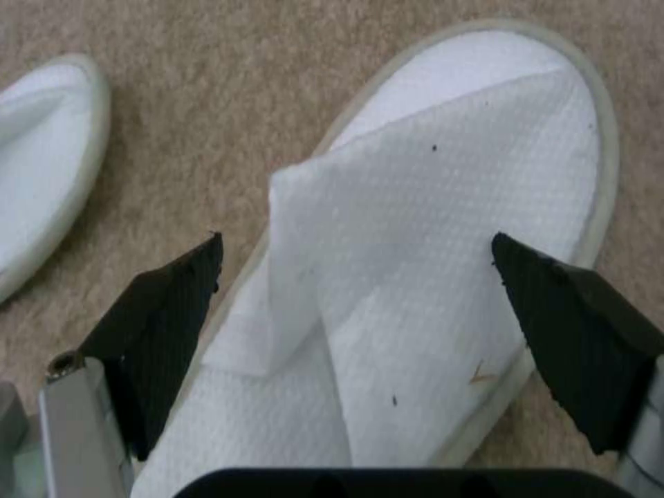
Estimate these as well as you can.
Tell me how far into the scene the surface at (162, 48) sits, measured from the camera. Answer in inches. Just the number. 8.5
does the surface at (592, 211) exceed 3 inches in distance from the camera yep
distance camera the surface at (482, 65)
Answer in inches. Just the number. 5.6
Could you estimate how far the surface at (121, 233) is from the camera in inches? Just the number. 6.9
I'd like the distance from the camera to the surface at (432, 169). Answer in inches. Just the number. 4.4
